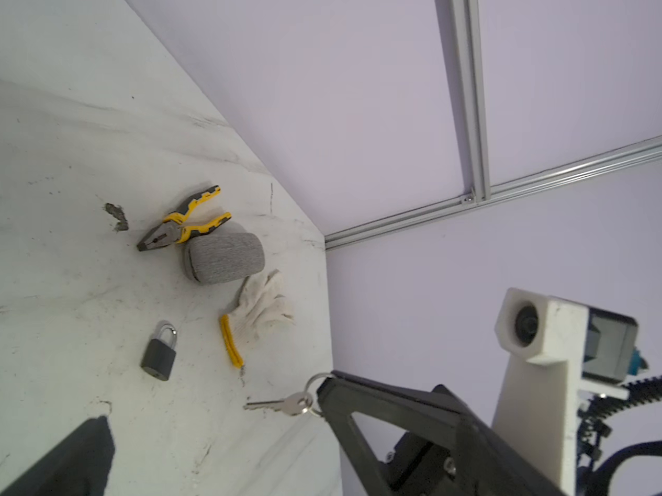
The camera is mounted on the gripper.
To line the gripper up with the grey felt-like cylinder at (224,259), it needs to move seventy-five millimetres to the left.
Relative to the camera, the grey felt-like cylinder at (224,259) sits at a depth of four hundred forty-six millimetres.
